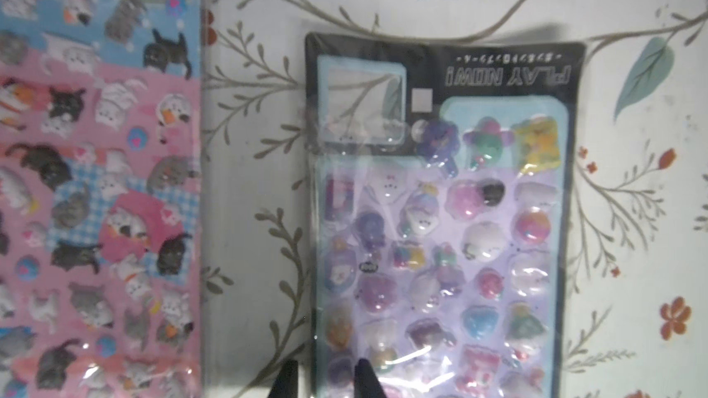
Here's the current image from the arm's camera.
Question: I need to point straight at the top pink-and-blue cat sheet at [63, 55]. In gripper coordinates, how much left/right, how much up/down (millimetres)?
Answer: left 74 millimeters and up 91 millimeters

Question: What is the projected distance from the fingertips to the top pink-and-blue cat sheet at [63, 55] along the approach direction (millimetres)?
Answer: 28 millimeters

